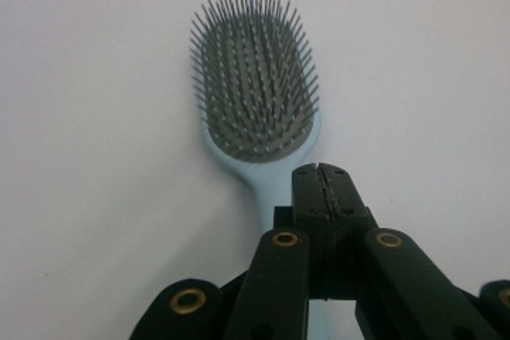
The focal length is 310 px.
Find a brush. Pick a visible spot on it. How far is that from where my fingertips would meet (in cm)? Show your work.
Where the fingertips would meet: pixel (316, 190), depth ≈ 11.4 cm
Brush: pixel (255, 87), depth ≈ 18.4 cm
Forward = object depth − fingertip depth = 18.4 − 11.4 = 7.0 cm
Right of the fingertips ≈ -3.0 cm
Down from the fingertips ≈ -5.7 cm
Distance = √(forward² + right² + down²) = √(7.0² + (-3.0)² + (-5.7)²) = 9.5 cm
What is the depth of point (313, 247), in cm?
8.0
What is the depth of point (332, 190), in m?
0.094
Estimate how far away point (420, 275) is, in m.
0.061
